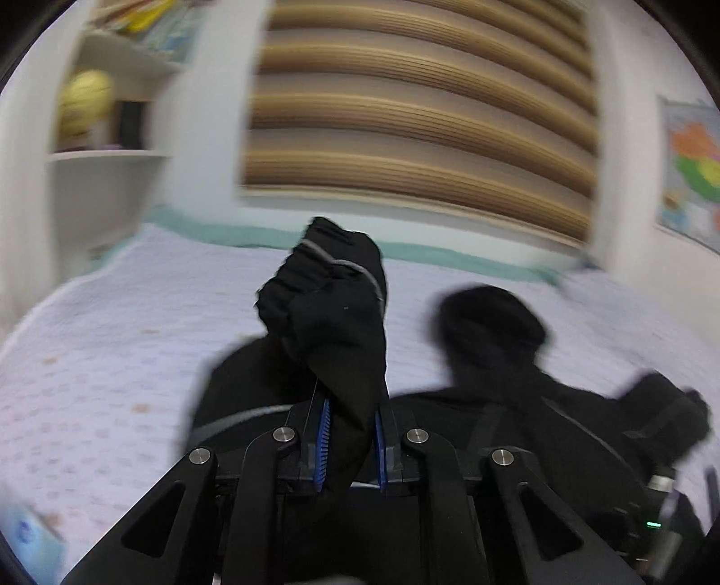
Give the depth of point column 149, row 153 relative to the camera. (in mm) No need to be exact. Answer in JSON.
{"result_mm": 659}
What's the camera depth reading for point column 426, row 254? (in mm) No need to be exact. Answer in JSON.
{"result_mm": 892}
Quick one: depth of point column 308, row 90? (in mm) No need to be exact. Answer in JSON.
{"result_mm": 635}
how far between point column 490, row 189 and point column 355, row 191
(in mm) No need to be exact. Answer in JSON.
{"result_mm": 452}
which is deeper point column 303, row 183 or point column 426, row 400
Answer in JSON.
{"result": "point column 303, row 183"}
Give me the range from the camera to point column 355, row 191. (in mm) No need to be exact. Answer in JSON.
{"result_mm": 795}
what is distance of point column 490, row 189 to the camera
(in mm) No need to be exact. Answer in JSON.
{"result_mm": 794}
